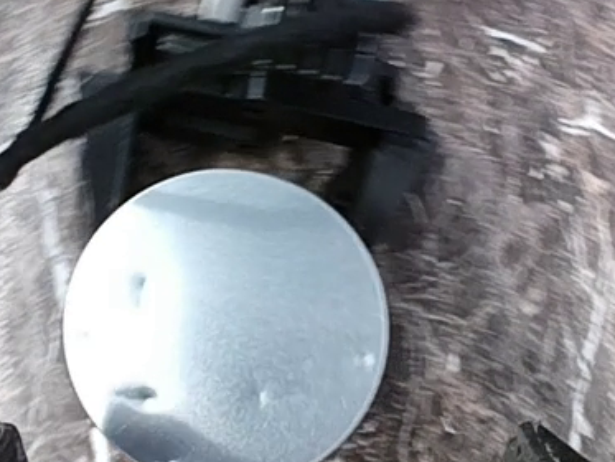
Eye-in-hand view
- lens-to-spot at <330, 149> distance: 26.9 cm
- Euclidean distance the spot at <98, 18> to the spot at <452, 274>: 21.8 cm
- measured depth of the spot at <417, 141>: 20.0 cm
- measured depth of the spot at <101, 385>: 12.9 cm
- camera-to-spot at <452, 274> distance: 26.8 cm
